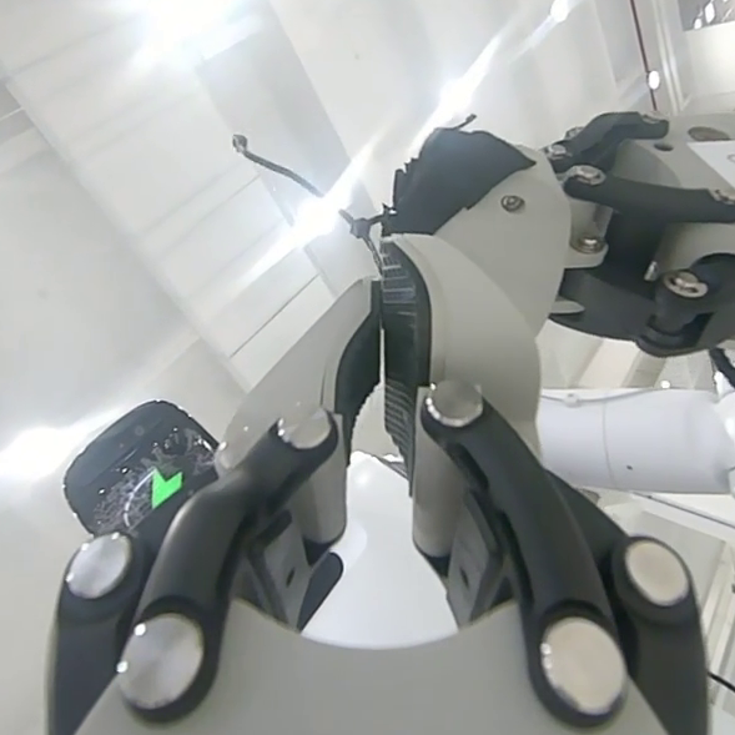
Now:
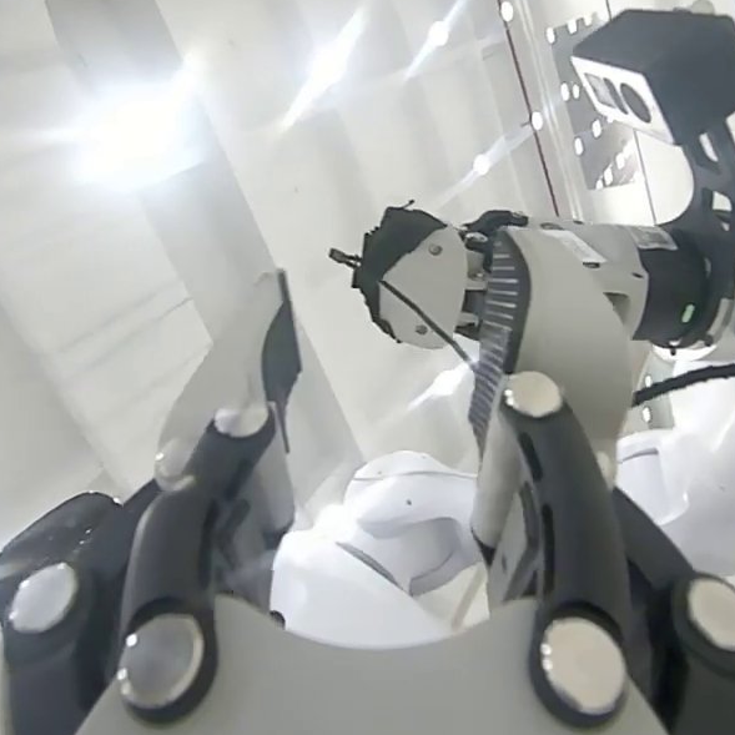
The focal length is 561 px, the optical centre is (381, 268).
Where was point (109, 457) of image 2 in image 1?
[202, 326]
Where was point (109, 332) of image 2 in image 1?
[186, 215]
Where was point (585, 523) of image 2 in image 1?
on the gripper
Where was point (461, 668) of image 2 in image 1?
on the gripper
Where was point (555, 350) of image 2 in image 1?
moved
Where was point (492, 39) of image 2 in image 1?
out of view
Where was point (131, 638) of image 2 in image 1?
on the gripper
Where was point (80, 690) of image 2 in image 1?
on the gripper
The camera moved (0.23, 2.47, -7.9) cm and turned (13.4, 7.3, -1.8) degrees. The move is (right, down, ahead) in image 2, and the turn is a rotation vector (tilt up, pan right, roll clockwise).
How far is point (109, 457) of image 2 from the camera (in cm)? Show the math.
Match in image 1: (202, 326)
Lens distortion: small
With the camera's turn undone = (202, 326) rotated by (-13.4, -7.3, 1.8) degrees = (103, 464)
Shift in y = 464 - 457 = 7 px, too small to triangulate
Depth ≈ 281.3 cm
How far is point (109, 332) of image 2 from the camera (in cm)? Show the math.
Match in image 1: (186, 215)
Lens distortion: small
With the camera's turn undone = (186, 215) rotated by (-13.4, -7.3, 1.8) degrees = (100, 340)
Shift in x = 100 - 109 = -9 px, too small to triangulate
Depth ≈ 284.5 cm
